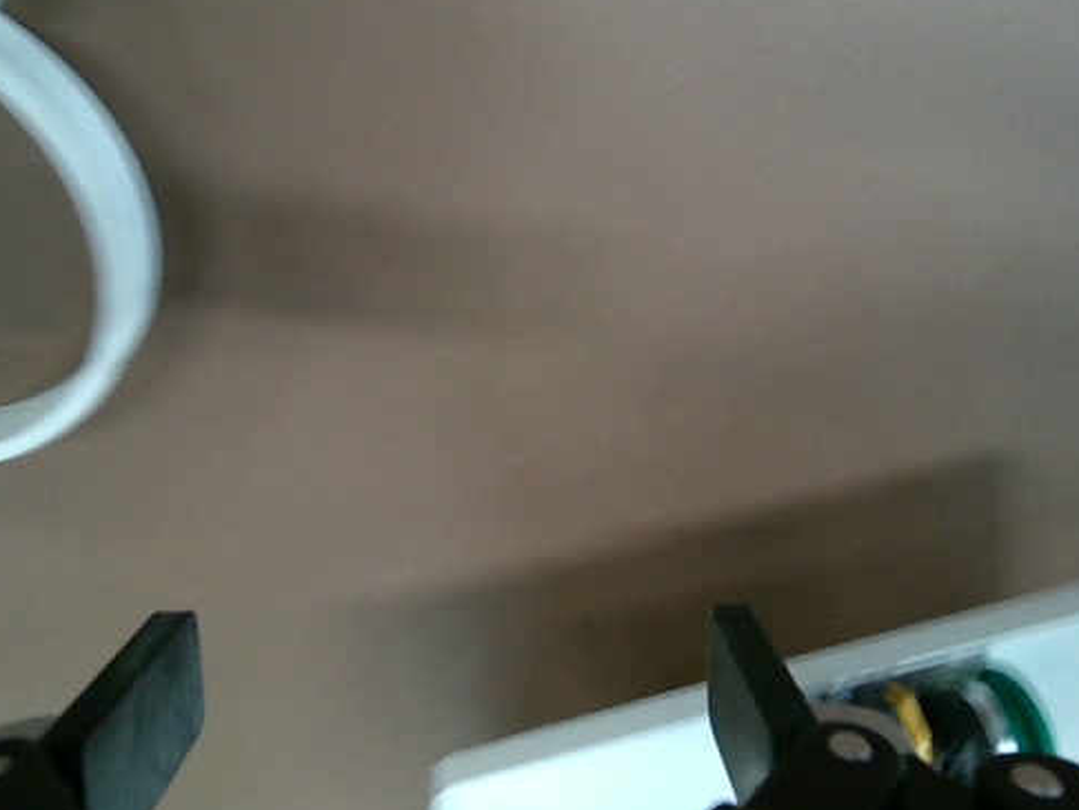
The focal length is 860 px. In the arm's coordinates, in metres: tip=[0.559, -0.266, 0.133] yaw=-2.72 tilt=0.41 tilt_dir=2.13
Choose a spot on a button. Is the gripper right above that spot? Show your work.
Button: pixel (995, 715)
Going straight down, the gripper lands at: (454, 277)
Error right in the picture ≈ 0.184 m
Error up in the picture ≈ -0.146 m
Picture right, in the arm's axes = (cos(yaw), sin(yaw)) = (cos(-2.72), sin(-2.72)) = (-0.912, -0.409)
Picture up, in the arm's axes = (-sin(yaw), cos(yaw)) = (0.409, -0.912)
Move = error right × picture right + error up × picture up = 0.184 × (-0.912, -0.409) + (-0.146) × (0.409, -0.912) = (-0.228, 0.058) m
Target = tip + move = (0.559, -0.266) + (-0.228, 0.058) = (0.331, -0.208) m
Distance to move = √((-0.228)² + 0.058²) = 0.235 m
Lined up (within 0.02 m)? 0.235 ≥ 0.02, so no
